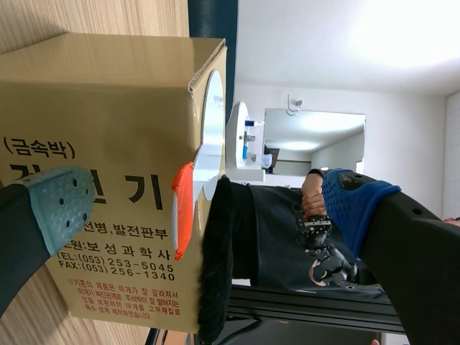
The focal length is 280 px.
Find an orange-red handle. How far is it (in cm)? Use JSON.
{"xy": [182, 208], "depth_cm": 8.9}
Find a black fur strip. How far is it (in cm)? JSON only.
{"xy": [215, 266], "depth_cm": 15.1}
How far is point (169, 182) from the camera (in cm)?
12.1
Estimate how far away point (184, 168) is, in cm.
9.0
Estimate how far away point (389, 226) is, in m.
0.078
